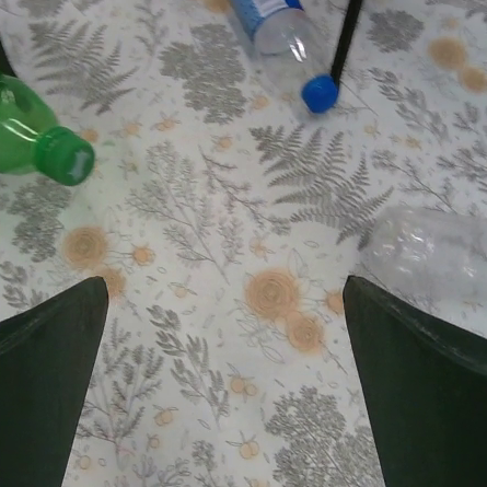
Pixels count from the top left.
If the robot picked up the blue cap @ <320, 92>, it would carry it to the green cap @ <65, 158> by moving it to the left in the frame.
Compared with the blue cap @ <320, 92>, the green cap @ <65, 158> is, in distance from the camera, closer.
